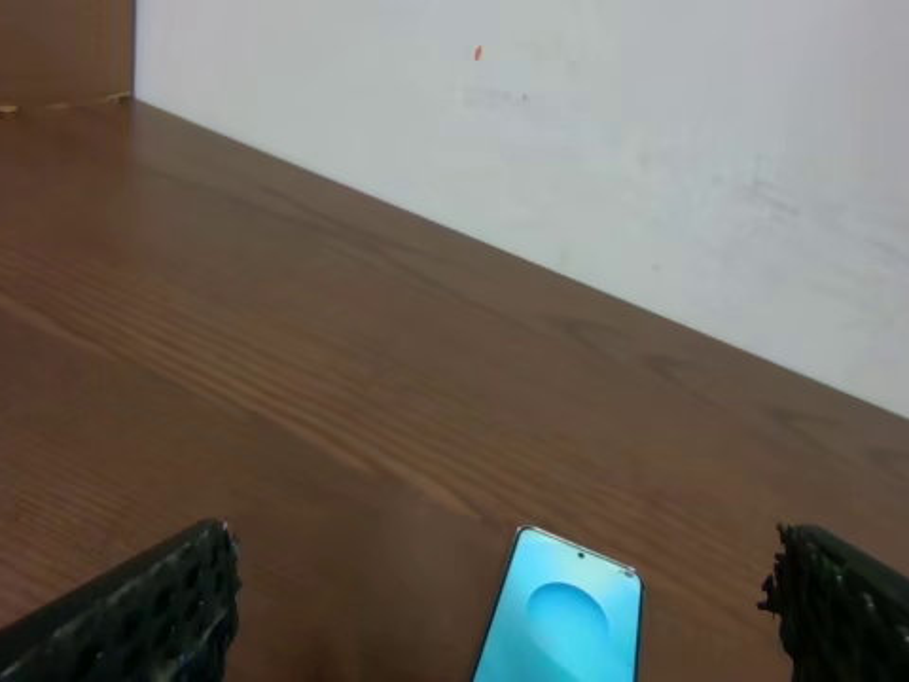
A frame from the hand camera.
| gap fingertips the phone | 0.215 metres. |
